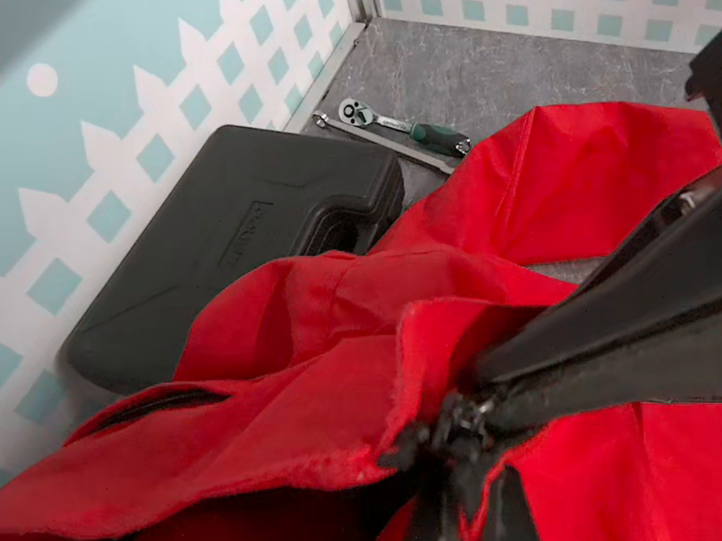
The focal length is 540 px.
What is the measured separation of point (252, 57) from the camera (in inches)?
23.02

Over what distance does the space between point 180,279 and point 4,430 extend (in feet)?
0.463

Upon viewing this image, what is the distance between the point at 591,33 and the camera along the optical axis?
2.048 feet

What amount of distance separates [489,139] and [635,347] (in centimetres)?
39.7

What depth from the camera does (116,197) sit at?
48.5 cm

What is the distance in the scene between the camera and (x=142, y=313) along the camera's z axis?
46.6 centimetres

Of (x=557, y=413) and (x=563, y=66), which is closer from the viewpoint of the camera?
(x=557, y=413)

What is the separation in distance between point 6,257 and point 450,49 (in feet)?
1.557

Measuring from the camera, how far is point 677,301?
8.8 cm

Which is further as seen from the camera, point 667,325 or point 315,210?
point 315,210

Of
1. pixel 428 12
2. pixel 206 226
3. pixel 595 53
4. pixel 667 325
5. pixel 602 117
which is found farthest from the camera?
pixel 428 12

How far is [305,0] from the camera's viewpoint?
639 millimetres

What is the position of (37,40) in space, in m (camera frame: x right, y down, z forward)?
(-0.213, -0.148, 0.399)

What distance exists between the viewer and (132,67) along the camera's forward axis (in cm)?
46.7

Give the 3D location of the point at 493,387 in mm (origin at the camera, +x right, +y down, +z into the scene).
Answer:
(25, 20, 101)

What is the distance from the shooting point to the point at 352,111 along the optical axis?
59.2cm

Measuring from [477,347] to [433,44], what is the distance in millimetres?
619

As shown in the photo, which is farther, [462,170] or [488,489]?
[462,170]

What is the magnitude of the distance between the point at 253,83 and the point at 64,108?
207 mm

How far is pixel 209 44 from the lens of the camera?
0.529 meters

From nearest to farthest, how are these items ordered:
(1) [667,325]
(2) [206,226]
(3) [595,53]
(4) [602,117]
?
(1) [667,325] → (4) [602,117] → (2) [206,226] → (3) [595,53]

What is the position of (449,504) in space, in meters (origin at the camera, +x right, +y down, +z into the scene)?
(0.014, 0.033, 0.087)

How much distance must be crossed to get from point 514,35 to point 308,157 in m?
0.318
